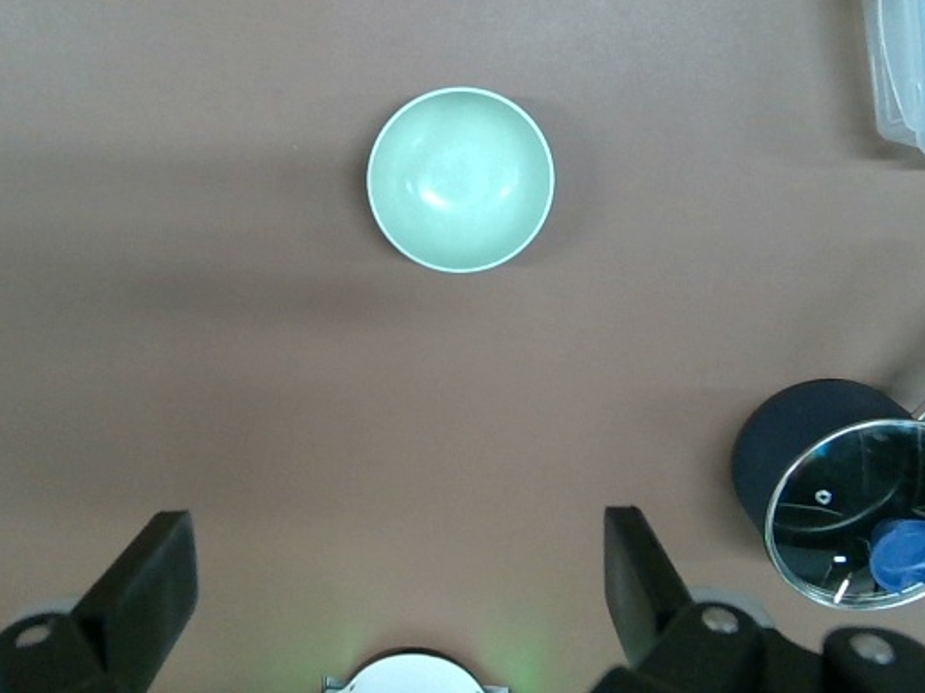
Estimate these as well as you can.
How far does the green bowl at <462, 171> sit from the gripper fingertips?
40.6 cm
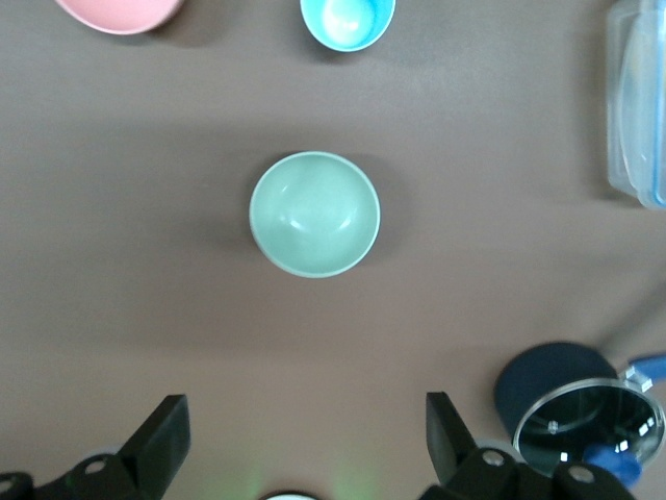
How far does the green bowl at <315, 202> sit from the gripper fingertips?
31.7 cm
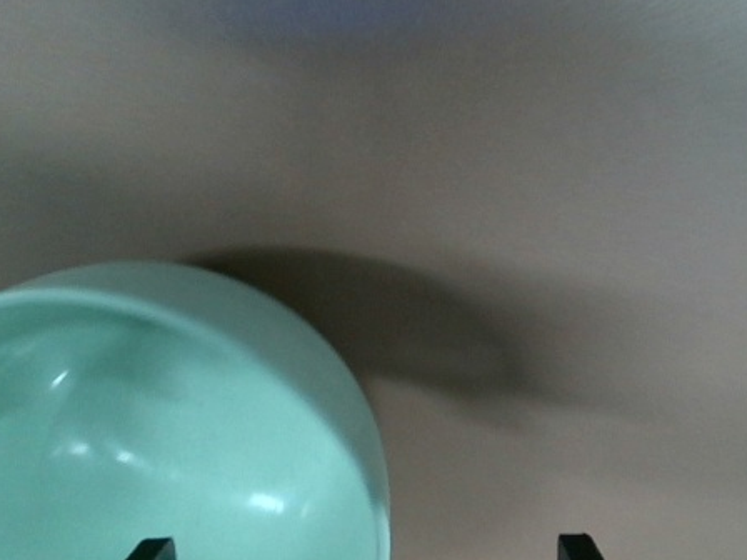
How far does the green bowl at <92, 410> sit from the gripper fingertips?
11.3 cm
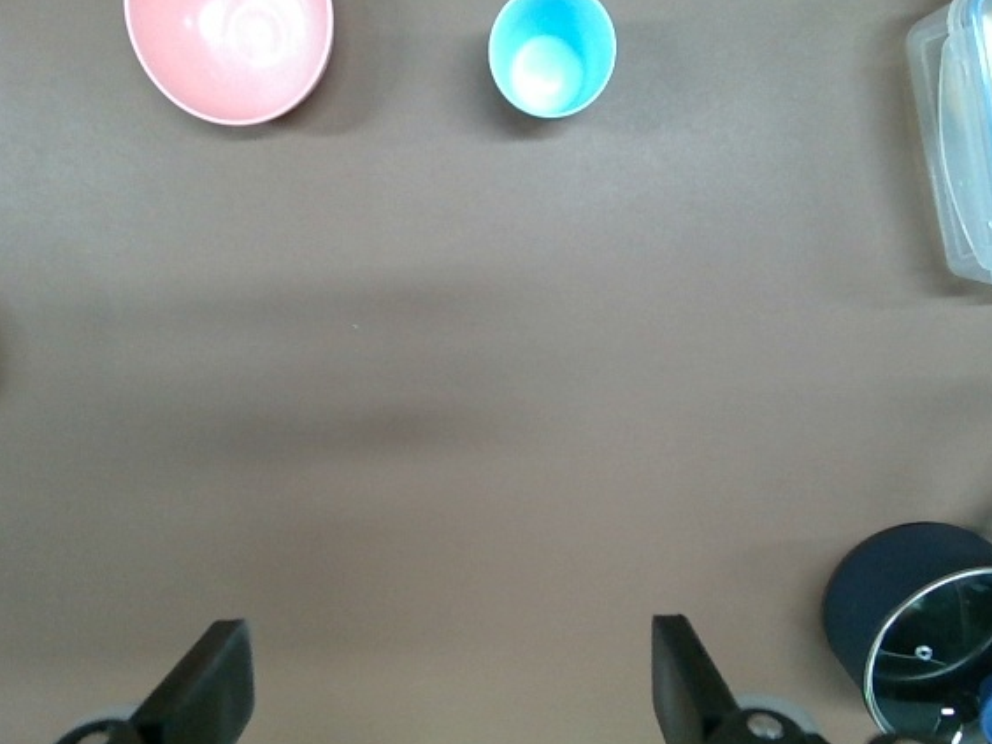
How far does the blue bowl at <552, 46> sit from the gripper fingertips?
43.8 cm
